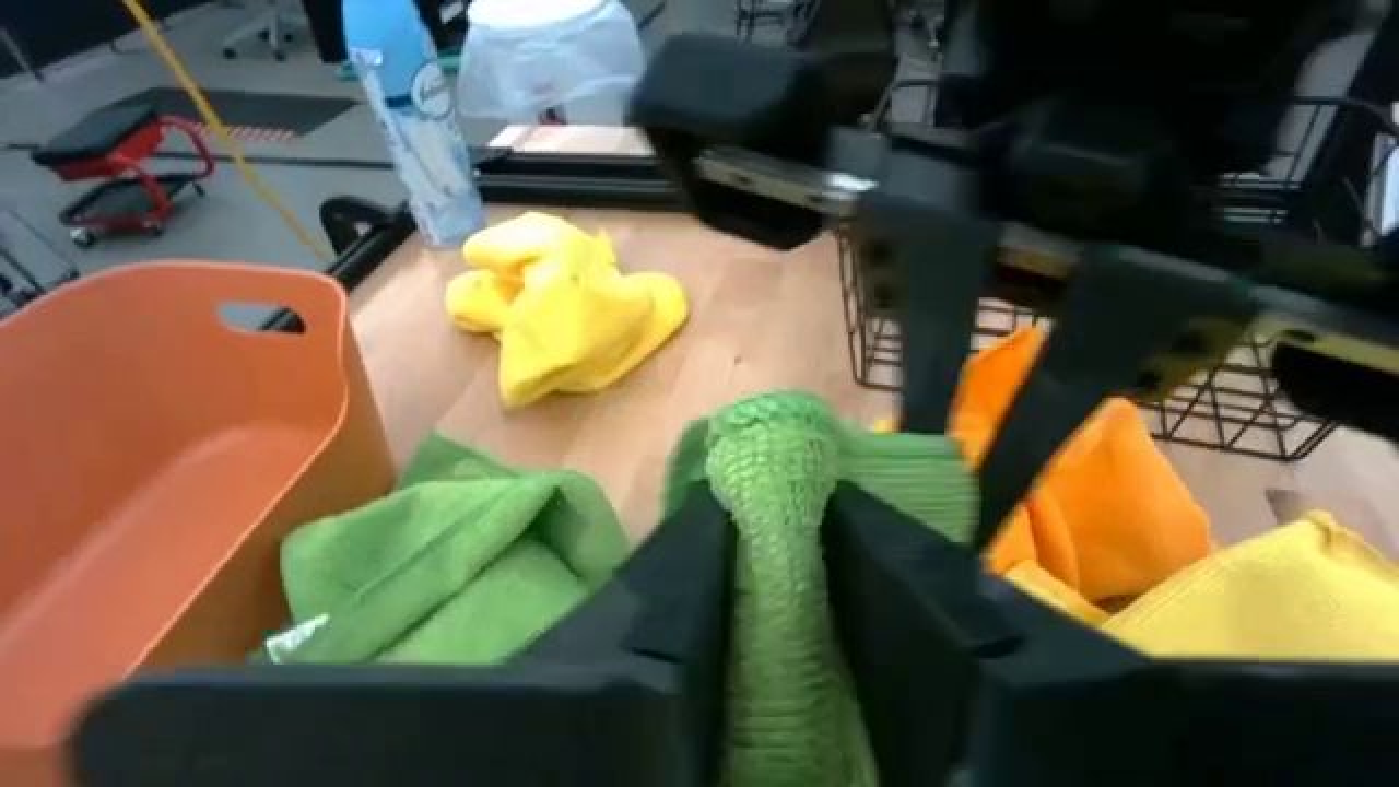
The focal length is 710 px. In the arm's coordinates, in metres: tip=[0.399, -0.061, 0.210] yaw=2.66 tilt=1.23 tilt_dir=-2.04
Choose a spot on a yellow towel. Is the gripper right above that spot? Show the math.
Yellow towel: at (1290, 600)
Spot straight below the gripper: (770, 524)
Gap right in the image ≈ 0.172 m
Gap up in the image ≈ 0.059 m (as if seen from straight overhead; perspective puts the point's pixel below the landing spot)
Image right, in the arm's axes = (cos(yaw), sin(yaw)) = (cos(2.66), sin(2.66)) = (-0.886, 0.463)
Image up, in the arm's axes = (-sin(yaw), cos(yaw)) = (-0.463, -0.886)
Move = gap right · image right + gap up · image up = 0.172 · (-0.886, 0.463) + 0.059 · (-0.463, -0.886) = (-0.180, 0.027) m
Target = tip + move = (0.399, -0.061) + (-0.180, 0.027) = (0.219, -0.034) m
Length of the move = √((-0.180)² + 0.027²) = 0.182 m
Lined up (within 0.02 m)? 0.182 ≥ 0.02, so no
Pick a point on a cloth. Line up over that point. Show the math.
Cloth: at (580, 318)
Spot straight below the gripper: (770, 524)
Gap right in the image ≈ -0.092 m
Gap up in the image ≈ 0.294 m
Image right, in the arm's axes = (cos(yaw), sin(yaw)) = (cos(2.66), sin(2.66)) = (-0.886, 0.463)
Image up, in the arm's axes = (-sin(yaw), cos(yaw)) = (-0.463, -0.886)
Move = gap right · image right + gap up · image up = -0.092 · (-0.886, 0.463) + 0.294 · (-0.463, -0.886) = (-0.055, -0.303) m
Target = tip + move = (0.399, -0.061) + (-0.055, -0.303) = (0.344, -0.364) m
Length of the move = √((-0.055)² + (-0.303)²) = 0.308 m
Lined up before moving (within 0.02 m)? 0.308 ≥ 0.02, so no
